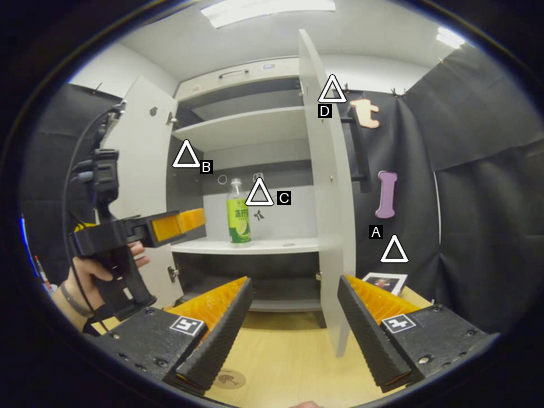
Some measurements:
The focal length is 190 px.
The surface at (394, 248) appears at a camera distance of 825 mm.
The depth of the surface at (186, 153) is 655 mm.
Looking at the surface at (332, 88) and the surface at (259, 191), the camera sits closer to the surface at (259, 191).
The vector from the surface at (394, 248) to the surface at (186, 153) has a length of 1164 mm.
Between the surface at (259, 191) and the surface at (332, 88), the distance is 1031 mm.
